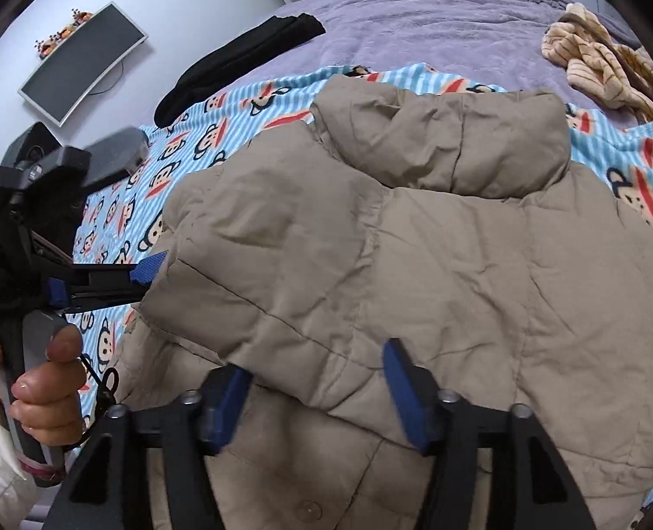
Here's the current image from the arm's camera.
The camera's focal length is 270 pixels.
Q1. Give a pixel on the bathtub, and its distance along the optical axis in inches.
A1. I can't see the bathtub here.

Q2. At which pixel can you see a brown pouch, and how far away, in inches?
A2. I can't tell, because I don't see any brown pouch.

